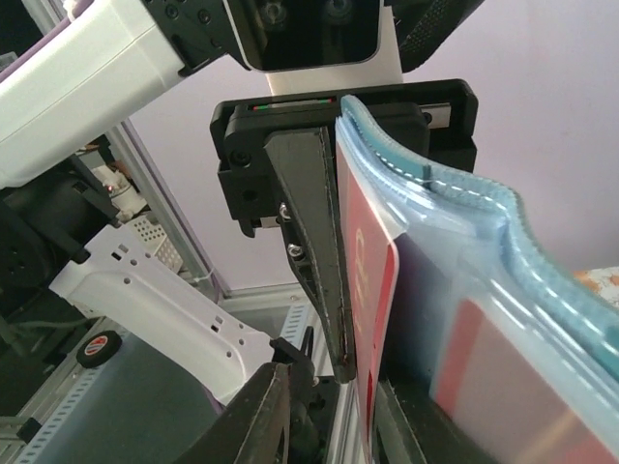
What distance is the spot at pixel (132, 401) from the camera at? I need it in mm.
655
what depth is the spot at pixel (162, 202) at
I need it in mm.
704
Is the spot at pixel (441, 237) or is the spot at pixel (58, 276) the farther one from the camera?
spot at pixel (58, 276)
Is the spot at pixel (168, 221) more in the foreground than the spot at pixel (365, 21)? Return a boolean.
false
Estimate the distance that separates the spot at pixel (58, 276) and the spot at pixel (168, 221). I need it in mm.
400
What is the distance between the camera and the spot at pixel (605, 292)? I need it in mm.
515
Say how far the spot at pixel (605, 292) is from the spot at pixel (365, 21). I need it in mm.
556
